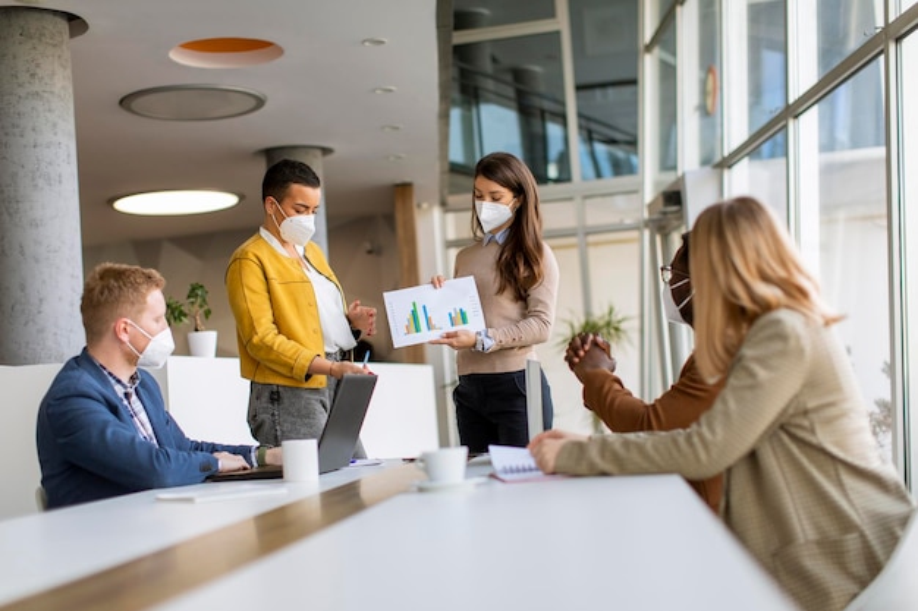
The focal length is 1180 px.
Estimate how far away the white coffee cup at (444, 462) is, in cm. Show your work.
Edge pixels: (420, 459), (467, 459)
True span ≈ 8.3 cm
Apparent span = 467 - 420 = 47 px
Distance = focal length · true span / apparent span = 1180 · 8.3 / 47 = 208.4 cm
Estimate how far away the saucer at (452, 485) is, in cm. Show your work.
Edge pixels: (416, 488), (487, 481)
True span ≈ 12.3 cm
Apparent span = √((487 - 416)² + (488 - 481)²) = 71 px
Distance = focal length · true span / apparent span = 1180 · 12.3 / 71 = 204.4 cm
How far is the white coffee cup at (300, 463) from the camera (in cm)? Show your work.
Edge pixels: (300, 439), (300, 482)
True span ≈ 9.4 cm
Apparent span = 482 - 439 = 43 px
Distance = focal length · true span / apparent span = 1180 · 9.4 / 43 = 258.0 cm
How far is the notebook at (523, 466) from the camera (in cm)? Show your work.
Edge pixels: (493, 475), (556, 475)
True span ≈ 12.1 cm
Apparent span = 556 - 493 = 63 px
Distance = focal length · true span / apparent span = 1180 · 12.1 / 63 = 226.6 cm
